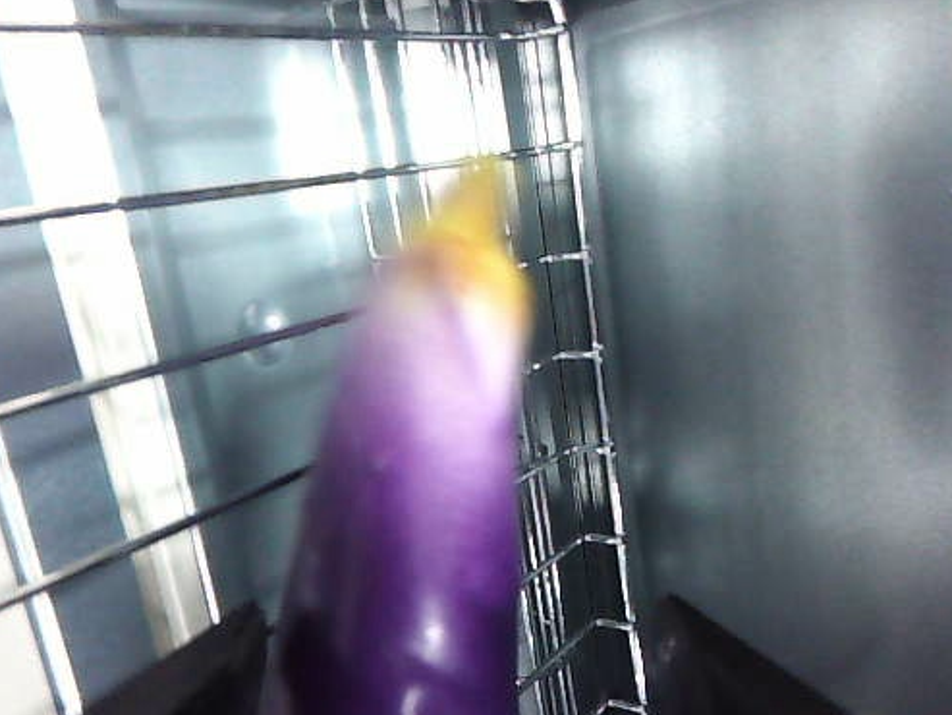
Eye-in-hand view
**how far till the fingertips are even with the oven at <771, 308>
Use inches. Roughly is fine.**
Around 6 in.

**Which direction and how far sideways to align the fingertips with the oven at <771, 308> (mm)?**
89 mm to the right.

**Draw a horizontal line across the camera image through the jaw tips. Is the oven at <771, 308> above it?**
Yep.

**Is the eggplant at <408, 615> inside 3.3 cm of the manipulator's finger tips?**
Yep.

